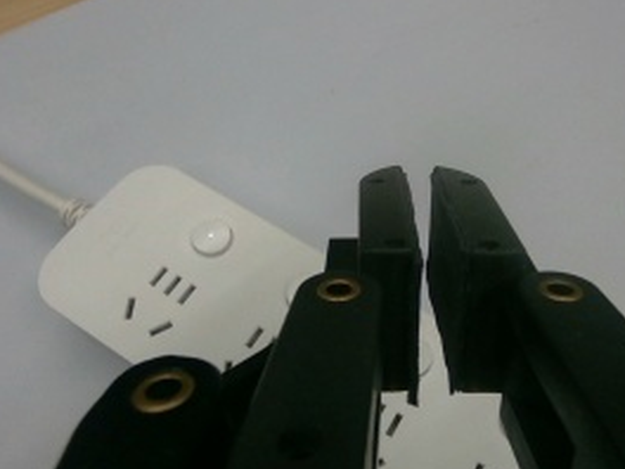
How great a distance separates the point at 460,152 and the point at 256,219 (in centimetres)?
11.0

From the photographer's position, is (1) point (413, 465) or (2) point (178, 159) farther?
(2) point (178, 159)

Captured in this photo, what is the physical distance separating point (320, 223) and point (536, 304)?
0.548ft

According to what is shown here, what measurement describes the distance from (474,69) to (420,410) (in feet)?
0.623

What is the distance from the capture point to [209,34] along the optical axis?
0.292m

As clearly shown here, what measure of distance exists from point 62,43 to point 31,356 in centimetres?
17.2

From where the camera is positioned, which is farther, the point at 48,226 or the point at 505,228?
the point at 48,226

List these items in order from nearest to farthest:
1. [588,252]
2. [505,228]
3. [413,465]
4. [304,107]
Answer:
[505,228], [413,465], [588,252], [304,107]

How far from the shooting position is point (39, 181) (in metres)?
0.254

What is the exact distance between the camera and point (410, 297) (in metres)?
0.084

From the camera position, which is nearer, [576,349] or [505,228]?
[576,349]

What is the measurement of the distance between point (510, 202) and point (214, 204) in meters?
0.133

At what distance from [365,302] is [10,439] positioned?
0.184 meters

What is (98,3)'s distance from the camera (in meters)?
0.308

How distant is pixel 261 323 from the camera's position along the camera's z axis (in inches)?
7.14

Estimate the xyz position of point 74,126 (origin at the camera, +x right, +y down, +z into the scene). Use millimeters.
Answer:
(-115, -53, 267)

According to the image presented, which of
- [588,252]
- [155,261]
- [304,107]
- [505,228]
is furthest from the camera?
[304,107]

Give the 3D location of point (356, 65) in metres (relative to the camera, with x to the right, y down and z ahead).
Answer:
(0.024, -0.092, 0.277)

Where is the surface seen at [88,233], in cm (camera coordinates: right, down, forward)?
(-8.1, 0.0, 20.1)

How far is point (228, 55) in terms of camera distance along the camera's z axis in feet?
0.932

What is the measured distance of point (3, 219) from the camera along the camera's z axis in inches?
9.61

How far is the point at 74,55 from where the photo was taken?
29.0cm

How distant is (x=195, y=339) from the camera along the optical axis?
0.181 m
